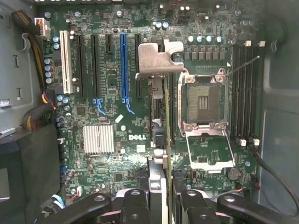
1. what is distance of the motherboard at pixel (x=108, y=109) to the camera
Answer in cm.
31.9
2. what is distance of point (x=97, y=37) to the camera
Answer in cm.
30.3
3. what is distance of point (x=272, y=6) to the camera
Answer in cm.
29.7
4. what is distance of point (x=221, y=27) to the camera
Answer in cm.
31.2
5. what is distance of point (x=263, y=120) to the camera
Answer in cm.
32.8
